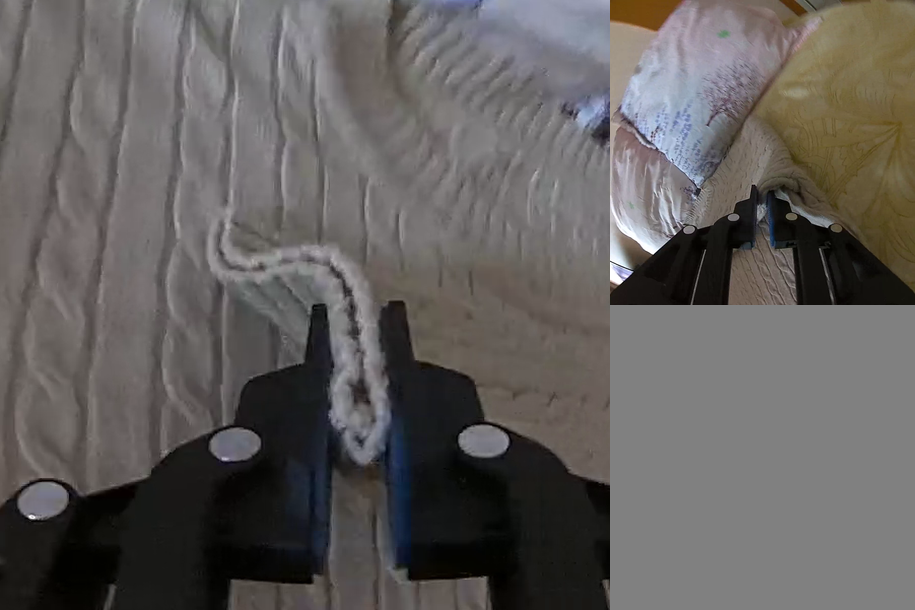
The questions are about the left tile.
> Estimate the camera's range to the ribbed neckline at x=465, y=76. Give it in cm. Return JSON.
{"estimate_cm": 21.3}
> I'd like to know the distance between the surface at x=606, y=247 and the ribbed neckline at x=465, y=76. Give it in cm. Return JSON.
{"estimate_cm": 10.4}
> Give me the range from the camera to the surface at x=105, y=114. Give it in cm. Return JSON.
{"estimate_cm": 13.9}
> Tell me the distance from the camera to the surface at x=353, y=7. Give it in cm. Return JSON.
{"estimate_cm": 18.6}
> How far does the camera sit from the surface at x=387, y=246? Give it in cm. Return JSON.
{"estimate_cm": 18.2}
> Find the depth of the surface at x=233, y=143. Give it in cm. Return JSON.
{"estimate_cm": 15.9}
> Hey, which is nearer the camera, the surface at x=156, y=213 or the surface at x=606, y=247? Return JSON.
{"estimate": "surface at x=156, y=213"}
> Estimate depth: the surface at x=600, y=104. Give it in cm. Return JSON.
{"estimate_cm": 24.7}
